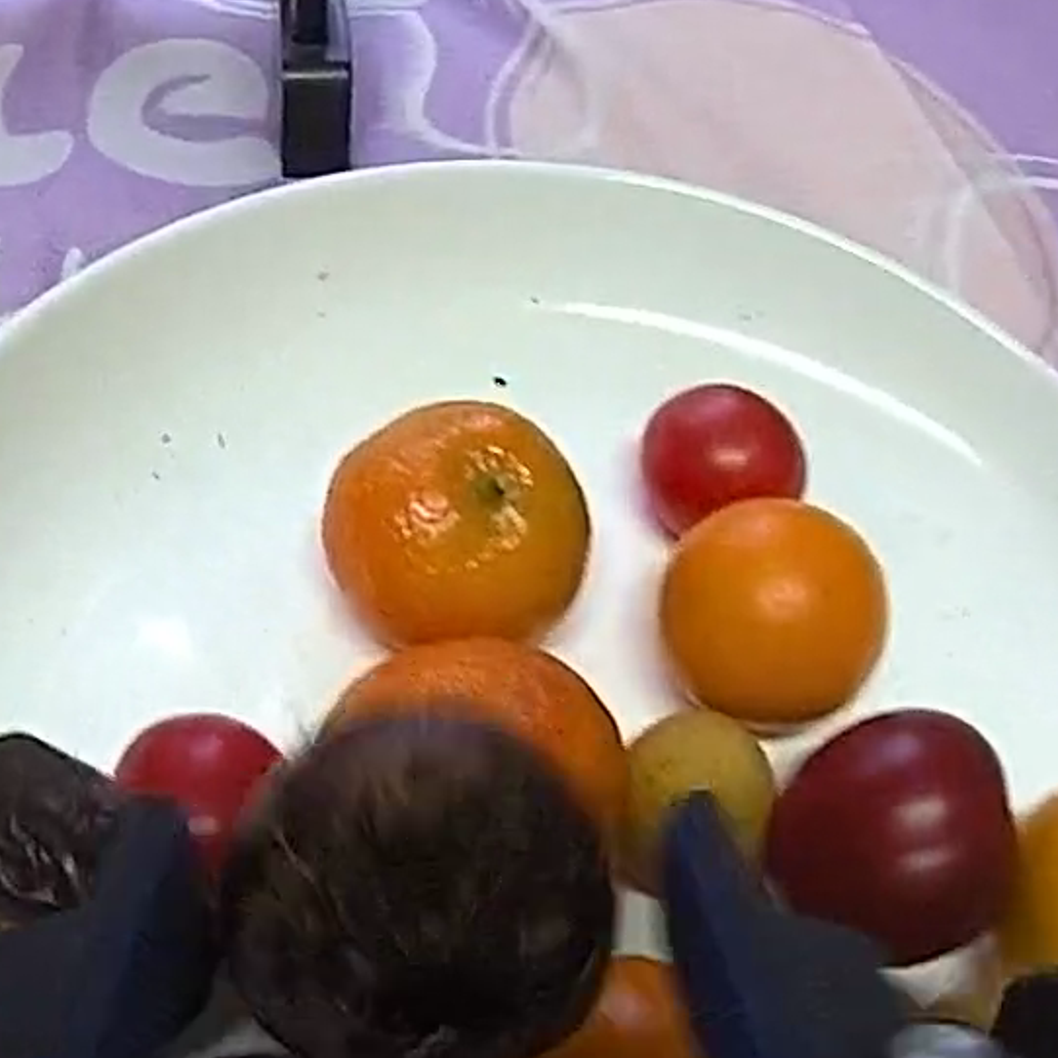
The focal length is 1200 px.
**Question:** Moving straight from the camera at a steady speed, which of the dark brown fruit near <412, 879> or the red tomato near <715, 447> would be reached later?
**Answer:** the red tomato

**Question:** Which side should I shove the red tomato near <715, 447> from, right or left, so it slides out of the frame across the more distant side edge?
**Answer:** right

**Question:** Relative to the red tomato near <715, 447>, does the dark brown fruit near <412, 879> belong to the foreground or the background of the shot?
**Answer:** the foreground

